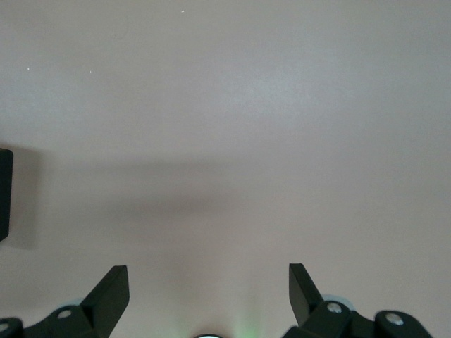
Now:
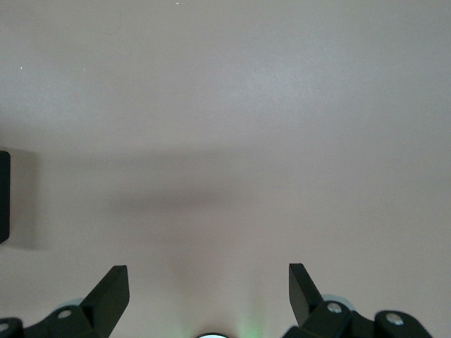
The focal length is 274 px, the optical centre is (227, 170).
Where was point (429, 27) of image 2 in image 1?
[420, 41]
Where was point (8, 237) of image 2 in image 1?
[6, 236]
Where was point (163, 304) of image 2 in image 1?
[160, 305]
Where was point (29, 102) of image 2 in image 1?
[35, 102]
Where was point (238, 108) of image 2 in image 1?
[239, 113]
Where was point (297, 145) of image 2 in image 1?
[295, 149]
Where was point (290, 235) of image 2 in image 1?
[287, 237]
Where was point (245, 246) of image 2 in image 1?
[243, 247]
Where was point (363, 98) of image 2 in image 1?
[359, 106]
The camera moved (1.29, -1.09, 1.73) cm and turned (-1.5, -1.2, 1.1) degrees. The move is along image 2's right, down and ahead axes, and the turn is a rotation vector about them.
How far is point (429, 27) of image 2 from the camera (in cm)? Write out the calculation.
Same point in image 1: (420, 41)
Lens distortion: small
With the camera's turn undone = (420, 41) rotated by (1.5, 1.2, -1.1) degrees = (429, 26)
Shift in y = 26 - 27 = -1 px, too small to triangulate
Estimated depth ≈ 53.9 cm
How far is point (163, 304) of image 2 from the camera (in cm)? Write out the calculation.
Same point in image 1: (160, 305)
Lens distortion: small
With the camera's turn undone = (160, 305) rotated by (1.5, 1.2, -1.1) degrees = (169, 297)
Shift in y = 297 - 304 = -7 px, too small to triangulate
Estimated depth ≈ 69.1 cm
